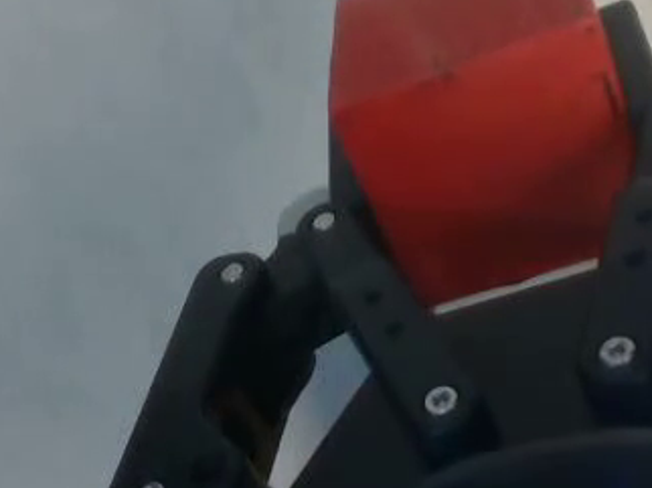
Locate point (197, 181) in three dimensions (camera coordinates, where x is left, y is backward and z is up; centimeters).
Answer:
(4.2, -40.7, 2.1)

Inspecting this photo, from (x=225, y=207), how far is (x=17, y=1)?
92 mm

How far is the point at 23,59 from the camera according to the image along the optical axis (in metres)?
0.385

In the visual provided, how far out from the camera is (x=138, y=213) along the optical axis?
415 mm

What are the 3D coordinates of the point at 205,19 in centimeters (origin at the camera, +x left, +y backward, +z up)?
(3.6, -37.4, 6.8)

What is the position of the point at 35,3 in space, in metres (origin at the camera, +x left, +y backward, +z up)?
(0.087, -0.374, 0.072)

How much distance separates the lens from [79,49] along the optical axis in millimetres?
382

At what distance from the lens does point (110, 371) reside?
1.494 feet

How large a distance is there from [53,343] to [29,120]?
91mm

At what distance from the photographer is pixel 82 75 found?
387mm

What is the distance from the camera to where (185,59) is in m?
0.382

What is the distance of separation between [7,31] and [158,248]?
0.088 m

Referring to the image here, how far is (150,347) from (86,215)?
5.9 centimetres

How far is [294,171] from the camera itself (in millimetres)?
403

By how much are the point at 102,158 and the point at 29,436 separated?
0.131 meters

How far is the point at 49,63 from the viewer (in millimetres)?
385

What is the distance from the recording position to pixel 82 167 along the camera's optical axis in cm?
40.6

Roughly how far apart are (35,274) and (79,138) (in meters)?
0.059
